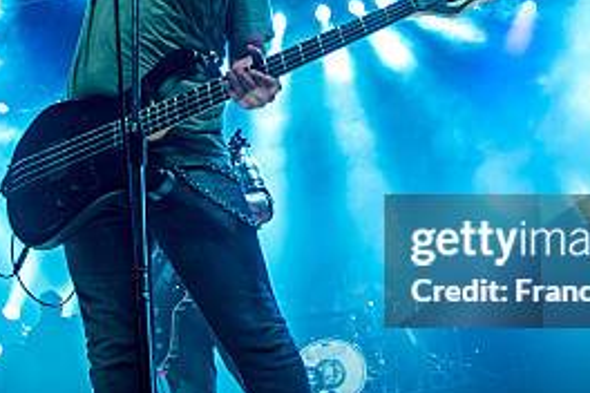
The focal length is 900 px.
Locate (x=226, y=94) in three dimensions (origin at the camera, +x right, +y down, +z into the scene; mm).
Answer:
(-237, -353, 3112)

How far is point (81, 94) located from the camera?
126 inches

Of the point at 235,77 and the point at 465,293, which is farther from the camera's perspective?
the point at 465,293

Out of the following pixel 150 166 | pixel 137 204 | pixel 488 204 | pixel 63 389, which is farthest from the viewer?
pixel 488 204

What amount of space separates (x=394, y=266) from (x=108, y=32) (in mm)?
5763

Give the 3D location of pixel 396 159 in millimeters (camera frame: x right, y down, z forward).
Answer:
(1313, -486, 11768)

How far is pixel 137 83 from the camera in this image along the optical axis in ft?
7.66

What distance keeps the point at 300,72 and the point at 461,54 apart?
2.00 meters

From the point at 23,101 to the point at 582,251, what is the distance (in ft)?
21.4

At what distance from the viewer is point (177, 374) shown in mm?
4885

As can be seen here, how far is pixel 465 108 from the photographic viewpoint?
1164 centimetres

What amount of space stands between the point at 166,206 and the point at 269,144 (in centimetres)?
860

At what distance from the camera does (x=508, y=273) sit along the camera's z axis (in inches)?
346

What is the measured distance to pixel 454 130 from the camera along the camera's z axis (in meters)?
11.7

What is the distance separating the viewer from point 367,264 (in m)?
10.7

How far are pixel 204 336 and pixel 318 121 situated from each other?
6.93 metres

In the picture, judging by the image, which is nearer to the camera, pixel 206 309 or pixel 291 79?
pixel 206 309

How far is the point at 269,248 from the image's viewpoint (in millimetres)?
11249

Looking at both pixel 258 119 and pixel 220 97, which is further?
pixel 258 119

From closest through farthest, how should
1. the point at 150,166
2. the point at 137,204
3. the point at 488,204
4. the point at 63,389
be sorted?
1. the point at 137,204
2. the point at 150,166
3. the point at 63,389
4. the point at 488,204

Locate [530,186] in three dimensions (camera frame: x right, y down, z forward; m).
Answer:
(2.87, -0.13, 11.17)

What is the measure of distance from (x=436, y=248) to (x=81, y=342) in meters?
3.49

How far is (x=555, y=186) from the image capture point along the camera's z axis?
11.1 metres
